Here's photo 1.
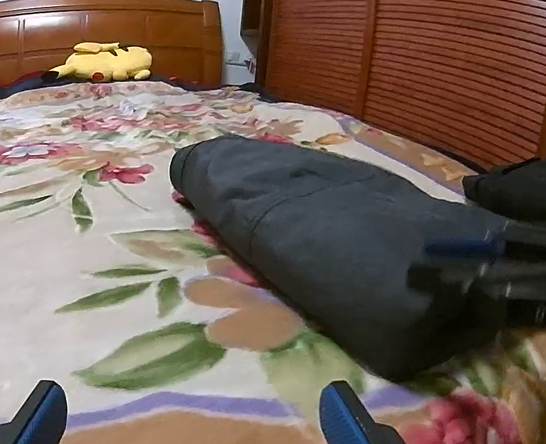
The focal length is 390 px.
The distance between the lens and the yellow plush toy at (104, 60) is 145 centimeters.
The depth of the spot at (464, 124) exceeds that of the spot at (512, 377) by 71 centimeters.
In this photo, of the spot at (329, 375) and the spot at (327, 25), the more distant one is the spot at (327, 25).
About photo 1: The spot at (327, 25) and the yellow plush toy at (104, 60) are 90 centimeters apart.
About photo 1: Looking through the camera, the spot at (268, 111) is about 114 centimeters away.
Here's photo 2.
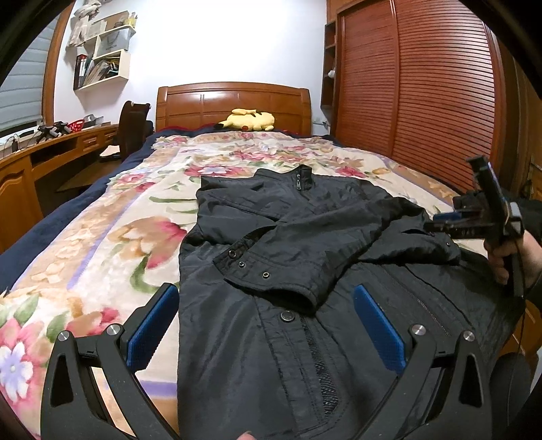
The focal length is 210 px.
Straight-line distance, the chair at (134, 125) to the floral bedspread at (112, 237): 105 centimeters.
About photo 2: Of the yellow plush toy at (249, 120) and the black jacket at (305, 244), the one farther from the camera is the yellow plush toy.
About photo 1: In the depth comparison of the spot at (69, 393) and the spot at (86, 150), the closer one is the spot at (69, 393).
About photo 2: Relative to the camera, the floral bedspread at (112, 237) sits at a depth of 29 centimeters.
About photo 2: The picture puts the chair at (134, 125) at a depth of 96 centimeters.
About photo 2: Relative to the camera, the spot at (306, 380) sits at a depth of 12 centimeters.
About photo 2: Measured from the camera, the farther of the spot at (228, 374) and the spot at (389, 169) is the spot at (389, 169).
